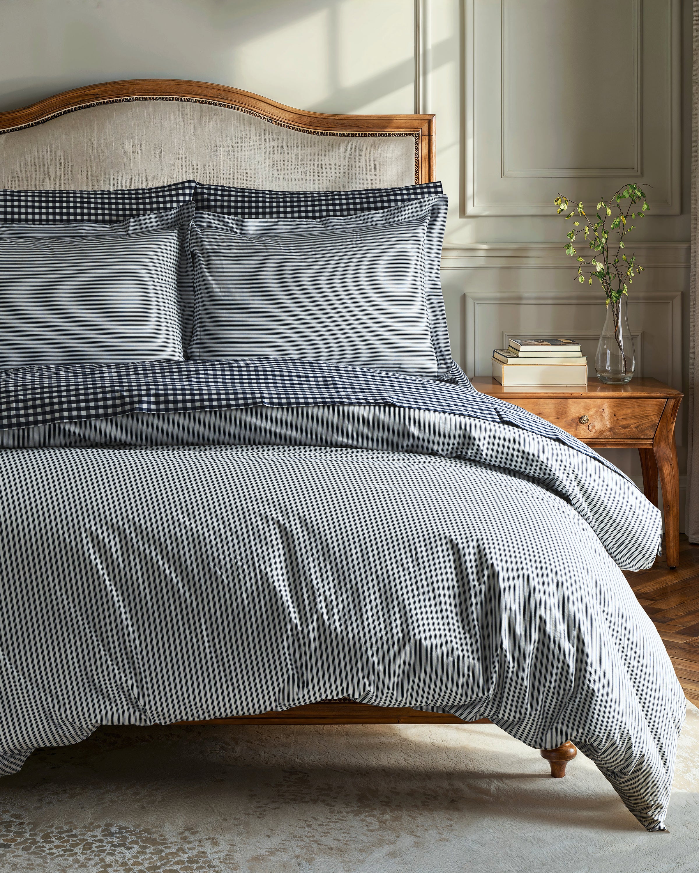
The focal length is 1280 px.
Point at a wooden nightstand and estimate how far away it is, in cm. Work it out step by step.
Position in the image: (615, 429)
Edges: (477, 376), (678, 474)
Apparent size = √((678 - 477)² + (474 - 376)²) = 224 px
Physical size ≈ 64.0 cm
Depth = focal length · physical size / apparent size = 1280 · 64.0 / 224 = 365.7 cm
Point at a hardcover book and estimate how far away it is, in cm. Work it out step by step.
Position in the image: (536, 358)
Edges: (493, 356), (586, 360)
Apparent size = √((586 - 493)² + (360 - 356)²) = 93 px
Physical size ≈ 27.3 cm
Depth = focal length · physical size / apparent size = 1280 · 27.3 / 93 = 375.7 cm
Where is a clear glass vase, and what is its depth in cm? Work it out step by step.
Position in the image: (615, 347)
Edges: (613, 384), (622, 294)
Apparent size = √((622 - 613)² + (384 - 294)²) = 90 px
Physical size ≈ 27.1 cm
Depth = focal length · physical size / apparent size = 1280 · 27.1 / 90 = 385.4 cm
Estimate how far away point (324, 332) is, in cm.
329.1
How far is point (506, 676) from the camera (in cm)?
235.4
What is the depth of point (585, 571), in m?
2.396
